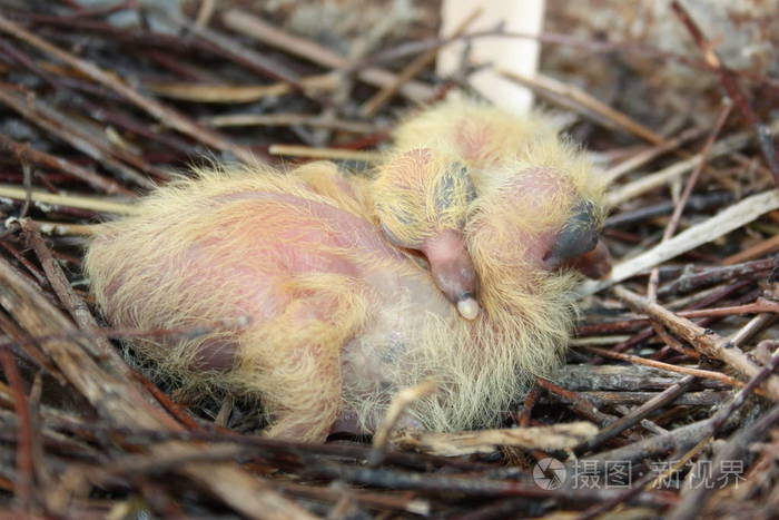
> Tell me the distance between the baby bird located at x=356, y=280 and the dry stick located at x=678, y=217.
8.3 cm or so.
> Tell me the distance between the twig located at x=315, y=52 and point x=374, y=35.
1.9 cm or so.
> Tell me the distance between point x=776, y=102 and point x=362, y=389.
14.3 cm or so.
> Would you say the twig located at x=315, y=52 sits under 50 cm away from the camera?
Yes
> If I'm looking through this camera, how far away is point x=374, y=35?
Roughly 30.6 cm.
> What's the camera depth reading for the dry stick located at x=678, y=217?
I'd estimate 25.0 cm.
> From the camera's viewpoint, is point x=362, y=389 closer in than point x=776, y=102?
Yes
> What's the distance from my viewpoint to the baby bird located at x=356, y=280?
Somewhere near 21.0 cm.
